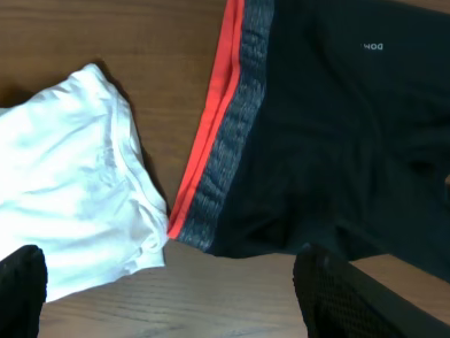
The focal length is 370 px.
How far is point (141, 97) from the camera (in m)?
0.474
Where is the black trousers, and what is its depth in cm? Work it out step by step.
Position in the image: (371, 98)
Edge pixels: (356, 257), (409, 6)
Size in the image = sqrt((409 - 356)**2 + (257 - 6)**2) = 257 px
True size ~ 31.5 cm
Depth = focal length * true size / size in the image = 370 * 31.5 / 257 = 45.4 cm
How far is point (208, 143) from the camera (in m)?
0.450
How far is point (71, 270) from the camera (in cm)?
37.4
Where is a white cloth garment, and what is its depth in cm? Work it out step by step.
Position in the image: (60, 194)
Edge pixels: (25, 102), (89, 287)
Size in the image = sqrt((89 - 25)**2 + (287 - 102)**2) = 196 px
True size ~ 20.7 cm
Depth = focal length * true size / size in the image = 370 * 20.7 / 196 = 39.1 cm
